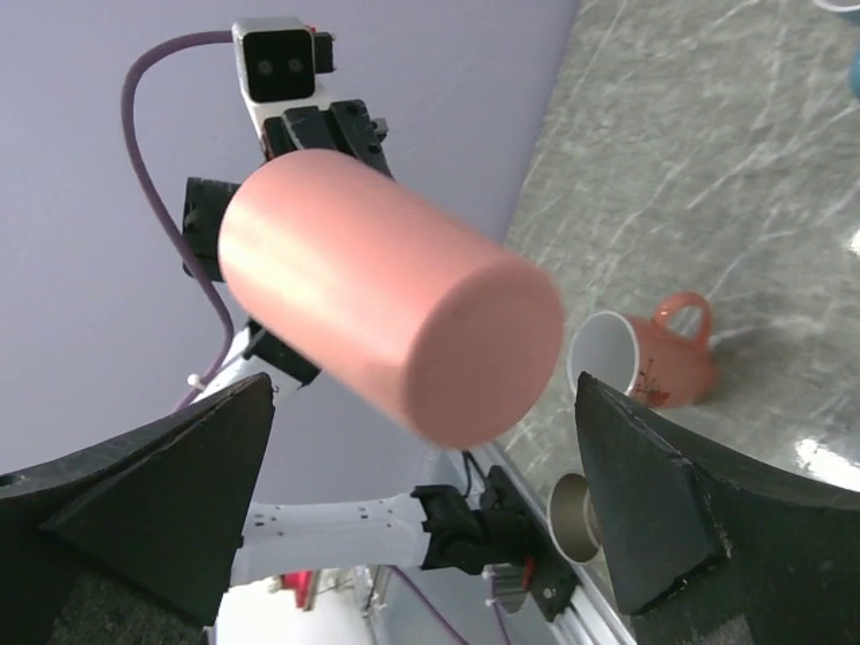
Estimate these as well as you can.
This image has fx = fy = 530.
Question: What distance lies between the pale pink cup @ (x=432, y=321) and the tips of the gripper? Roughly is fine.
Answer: 2 cm

